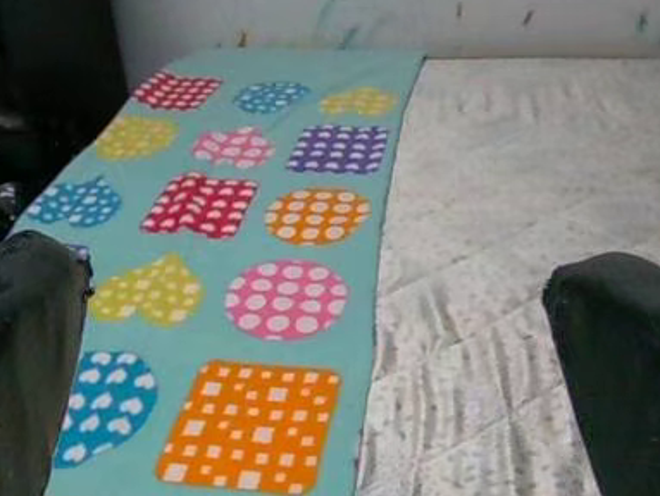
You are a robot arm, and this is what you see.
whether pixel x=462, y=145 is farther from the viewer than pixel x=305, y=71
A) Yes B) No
B)
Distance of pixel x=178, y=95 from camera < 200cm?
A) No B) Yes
B)
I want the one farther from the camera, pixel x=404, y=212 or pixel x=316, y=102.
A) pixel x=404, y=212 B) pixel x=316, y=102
B)
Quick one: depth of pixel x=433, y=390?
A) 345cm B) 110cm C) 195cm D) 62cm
D)
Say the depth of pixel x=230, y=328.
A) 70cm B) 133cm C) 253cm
A)
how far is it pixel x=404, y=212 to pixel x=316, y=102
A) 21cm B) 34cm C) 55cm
B)
